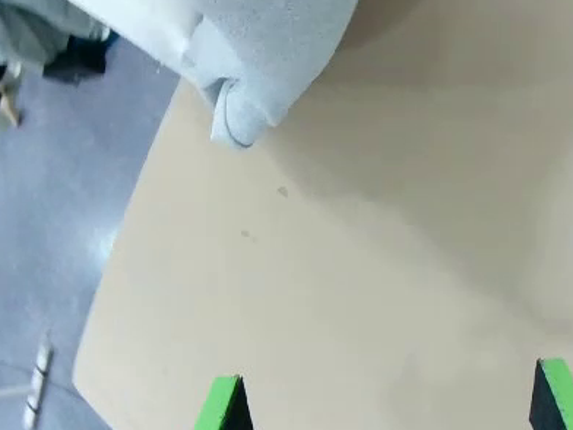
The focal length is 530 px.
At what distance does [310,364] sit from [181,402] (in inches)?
6.79

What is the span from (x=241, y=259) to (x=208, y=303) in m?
0.06

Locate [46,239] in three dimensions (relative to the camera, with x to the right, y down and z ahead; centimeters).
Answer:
(-100.2, 10.1, 204.7)

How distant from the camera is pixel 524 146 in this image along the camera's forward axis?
1.283ft

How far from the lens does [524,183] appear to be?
39.0 cm

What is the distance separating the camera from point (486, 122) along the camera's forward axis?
1.337 feet

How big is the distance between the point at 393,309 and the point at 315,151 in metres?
0.16

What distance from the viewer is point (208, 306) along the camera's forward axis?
21.24 inches

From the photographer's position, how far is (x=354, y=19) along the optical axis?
1.558 ft

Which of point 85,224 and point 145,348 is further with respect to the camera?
point 85,224

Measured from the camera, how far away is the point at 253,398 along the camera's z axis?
0.51 m

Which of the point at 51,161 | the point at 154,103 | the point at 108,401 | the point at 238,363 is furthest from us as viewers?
the point at 51,161

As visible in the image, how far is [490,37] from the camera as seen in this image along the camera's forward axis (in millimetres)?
408

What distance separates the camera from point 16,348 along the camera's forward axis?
2151mm

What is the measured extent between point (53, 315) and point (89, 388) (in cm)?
154.6

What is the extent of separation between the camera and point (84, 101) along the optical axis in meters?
1.98

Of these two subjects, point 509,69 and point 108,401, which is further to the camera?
point 108,401

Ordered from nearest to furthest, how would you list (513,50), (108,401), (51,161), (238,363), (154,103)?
(513,50) < (238,363) < (108,401) < (154,103) < (51,161)

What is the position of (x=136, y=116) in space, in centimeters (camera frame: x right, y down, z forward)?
(-53.6, -34.7, 181.2)

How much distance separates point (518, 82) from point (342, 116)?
160 mm

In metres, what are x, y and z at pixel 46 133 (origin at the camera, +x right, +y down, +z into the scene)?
(-1.037, -0.342, 2.098)

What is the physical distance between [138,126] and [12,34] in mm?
605
